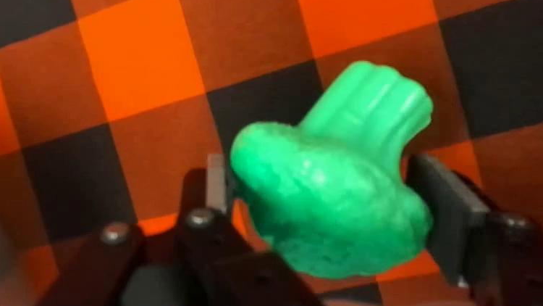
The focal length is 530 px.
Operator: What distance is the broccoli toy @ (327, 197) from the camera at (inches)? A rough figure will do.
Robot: 5 inches
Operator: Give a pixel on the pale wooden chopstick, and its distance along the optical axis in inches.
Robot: I can't find the pale wooden chopstick in this picture.
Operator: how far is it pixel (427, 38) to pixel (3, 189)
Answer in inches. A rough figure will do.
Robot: 7 inches
